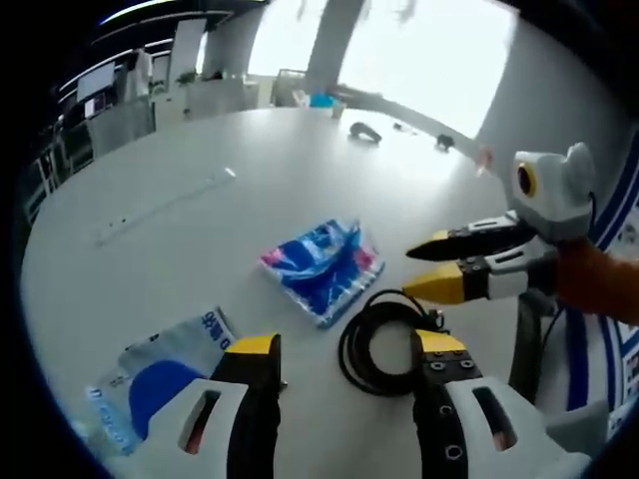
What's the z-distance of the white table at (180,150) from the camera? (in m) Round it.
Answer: 0.41 m
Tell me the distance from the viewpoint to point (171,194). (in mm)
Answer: 287 mm
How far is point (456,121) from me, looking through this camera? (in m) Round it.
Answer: 1.59 m
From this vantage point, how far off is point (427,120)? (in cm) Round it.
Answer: 175 cm
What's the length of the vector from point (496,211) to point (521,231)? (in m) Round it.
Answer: 0.63 m
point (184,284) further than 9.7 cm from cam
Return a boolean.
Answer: True
